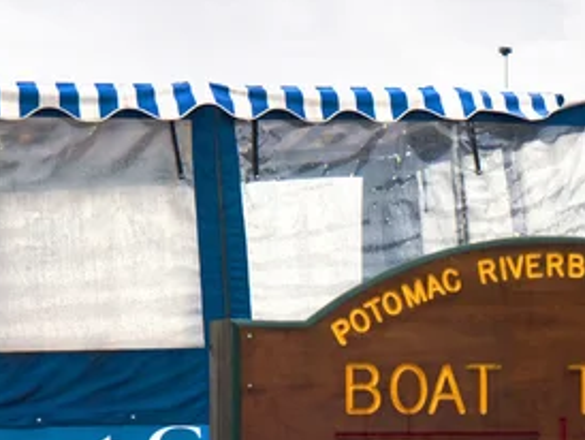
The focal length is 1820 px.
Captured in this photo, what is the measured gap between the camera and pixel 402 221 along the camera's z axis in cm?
1112

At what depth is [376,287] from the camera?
637cm

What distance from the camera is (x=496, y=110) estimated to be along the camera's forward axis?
1123cm

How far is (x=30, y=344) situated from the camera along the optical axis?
10422mm

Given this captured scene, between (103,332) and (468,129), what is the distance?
8.51 ft

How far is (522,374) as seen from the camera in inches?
255

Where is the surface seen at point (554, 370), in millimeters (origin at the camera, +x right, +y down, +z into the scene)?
(931, 536, 6505)

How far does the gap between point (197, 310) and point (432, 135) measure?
5.98ft

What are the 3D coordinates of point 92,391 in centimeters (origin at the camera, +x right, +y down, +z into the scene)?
(-114, 99, 1040)

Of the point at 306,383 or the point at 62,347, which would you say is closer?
the point at 306,383

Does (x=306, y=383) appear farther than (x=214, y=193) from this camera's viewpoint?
No

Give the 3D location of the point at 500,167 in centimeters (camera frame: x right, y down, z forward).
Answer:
(128, -32, 1127)

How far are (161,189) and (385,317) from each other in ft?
14.9

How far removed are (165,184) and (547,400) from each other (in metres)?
4.63

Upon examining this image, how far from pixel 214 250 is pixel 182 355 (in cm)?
65

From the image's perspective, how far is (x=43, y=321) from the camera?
10.5 meters

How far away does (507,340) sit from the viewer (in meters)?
6.47

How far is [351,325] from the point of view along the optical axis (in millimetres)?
6314

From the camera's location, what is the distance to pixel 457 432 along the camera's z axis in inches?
252

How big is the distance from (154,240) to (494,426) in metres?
4.54
